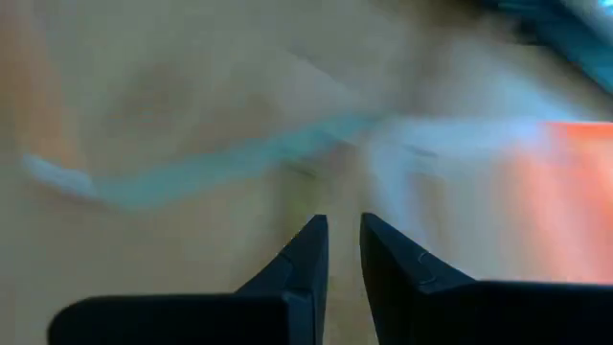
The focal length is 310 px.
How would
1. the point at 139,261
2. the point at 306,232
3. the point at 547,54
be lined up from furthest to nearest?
the point at 547,54 > the point at 139,261 > the point at 306,232

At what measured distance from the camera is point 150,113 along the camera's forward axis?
0.171 metres

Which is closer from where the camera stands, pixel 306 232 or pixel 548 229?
pixel 306 232

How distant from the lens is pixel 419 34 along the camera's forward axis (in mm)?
258

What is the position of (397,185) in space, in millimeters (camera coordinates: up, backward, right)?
(-8, -206, 56)

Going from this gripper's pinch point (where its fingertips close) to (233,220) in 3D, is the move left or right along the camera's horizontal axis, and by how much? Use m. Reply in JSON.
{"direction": "left", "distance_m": 0.054}

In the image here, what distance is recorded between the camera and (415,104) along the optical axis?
0.761 feet

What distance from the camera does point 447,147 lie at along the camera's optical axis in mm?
229

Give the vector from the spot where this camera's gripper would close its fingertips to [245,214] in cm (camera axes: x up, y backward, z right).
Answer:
(-0.4, -6.2, -4.8)

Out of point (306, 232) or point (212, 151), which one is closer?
point (306, 232)

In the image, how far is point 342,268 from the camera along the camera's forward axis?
0.584 ft

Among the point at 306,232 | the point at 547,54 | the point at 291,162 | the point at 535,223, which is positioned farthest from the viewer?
the point at 547,54

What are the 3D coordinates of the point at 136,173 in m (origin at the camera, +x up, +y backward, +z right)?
(0.000, -0.159, -0.091)

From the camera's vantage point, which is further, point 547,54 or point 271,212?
point 547,54

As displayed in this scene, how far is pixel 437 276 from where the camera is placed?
6.2 centimetres

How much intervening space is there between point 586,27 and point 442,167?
0.226 m

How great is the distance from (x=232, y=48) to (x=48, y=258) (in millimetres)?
150

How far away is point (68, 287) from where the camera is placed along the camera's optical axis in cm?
13.7

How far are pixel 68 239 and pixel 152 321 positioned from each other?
14.4cm

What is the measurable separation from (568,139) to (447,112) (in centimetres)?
12.4

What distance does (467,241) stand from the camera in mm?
210

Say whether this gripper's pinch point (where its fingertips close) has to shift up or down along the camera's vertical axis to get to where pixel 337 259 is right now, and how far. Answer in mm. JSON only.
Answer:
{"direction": "down", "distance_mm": 31}

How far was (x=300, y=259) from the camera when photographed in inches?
2.78

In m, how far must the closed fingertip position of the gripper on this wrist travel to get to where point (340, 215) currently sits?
0.078

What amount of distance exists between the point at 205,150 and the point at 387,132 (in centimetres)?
12.1

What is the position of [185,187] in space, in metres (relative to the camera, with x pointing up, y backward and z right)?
(-0.007, -0.165, -0.068)

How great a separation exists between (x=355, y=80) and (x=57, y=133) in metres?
0.179
